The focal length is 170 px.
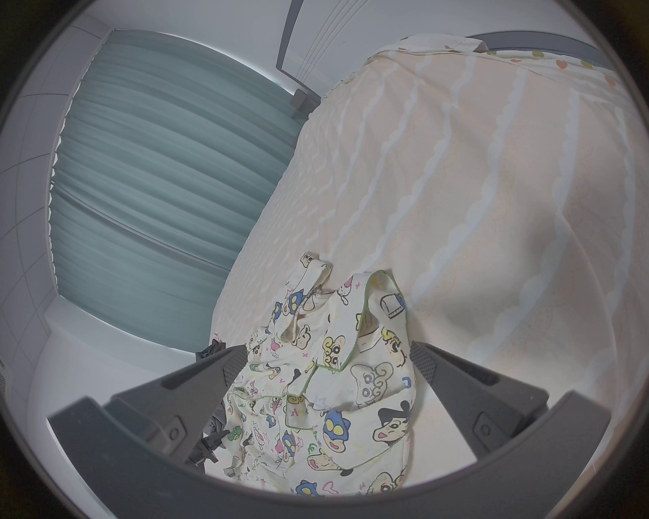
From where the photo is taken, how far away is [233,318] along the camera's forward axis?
712 millimetres

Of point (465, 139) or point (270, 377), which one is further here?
point (270, 377)

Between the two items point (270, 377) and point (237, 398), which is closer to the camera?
point (270, 377)

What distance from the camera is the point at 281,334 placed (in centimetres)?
27.0

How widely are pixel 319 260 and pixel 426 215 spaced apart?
0.178 meters

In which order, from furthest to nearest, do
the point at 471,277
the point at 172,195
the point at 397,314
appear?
the point at 172,195 → the point at 397,314 → the point at 471,277

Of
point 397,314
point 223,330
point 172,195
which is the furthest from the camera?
point 172,195

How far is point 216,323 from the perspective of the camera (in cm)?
110.5

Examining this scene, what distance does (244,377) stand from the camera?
0.374m

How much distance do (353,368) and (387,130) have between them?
320 millimetres

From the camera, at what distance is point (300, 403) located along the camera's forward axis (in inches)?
7.72

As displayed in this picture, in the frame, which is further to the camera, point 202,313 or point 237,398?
point 202,313

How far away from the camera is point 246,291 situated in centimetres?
67.4

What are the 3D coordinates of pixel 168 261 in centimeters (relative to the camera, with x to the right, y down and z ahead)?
(-154.4, 2.2, 138.1)

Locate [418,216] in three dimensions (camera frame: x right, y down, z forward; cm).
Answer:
(10.5, -4.8, 17.8)

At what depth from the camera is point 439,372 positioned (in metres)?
0.059

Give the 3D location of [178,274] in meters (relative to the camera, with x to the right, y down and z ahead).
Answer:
(-1.510, 0.156, 1.486)

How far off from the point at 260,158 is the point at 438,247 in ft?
5.101

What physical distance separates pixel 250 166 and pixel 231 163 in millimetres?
161

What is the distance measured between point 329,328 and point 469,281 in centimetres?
16.3

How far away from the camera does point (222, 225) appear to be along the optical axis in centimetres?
145.0

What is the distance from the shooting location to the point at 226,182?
1.286m

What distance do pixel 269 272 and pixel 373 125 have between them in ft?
1.484
